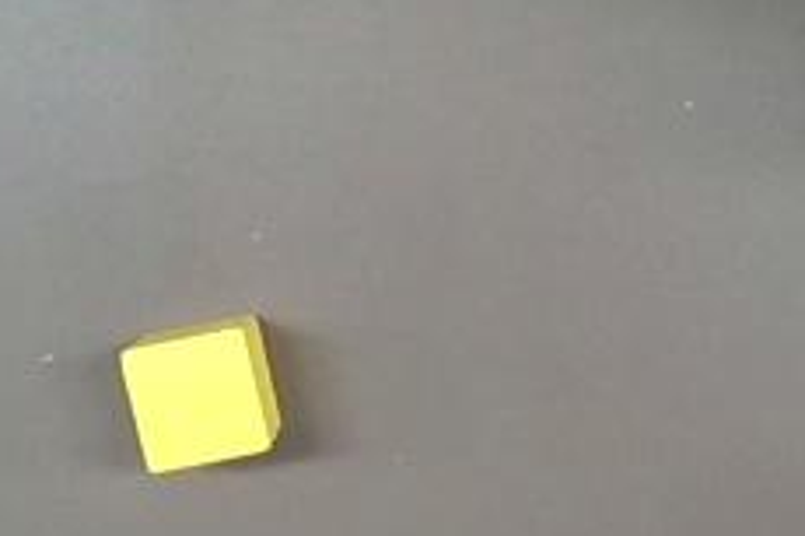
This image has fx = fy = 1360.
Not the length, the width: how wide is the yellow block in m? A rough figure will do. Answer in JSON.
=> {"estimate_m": 0.05}
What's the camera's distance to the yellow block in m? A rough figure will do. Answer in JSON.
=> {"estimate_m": 0.53}
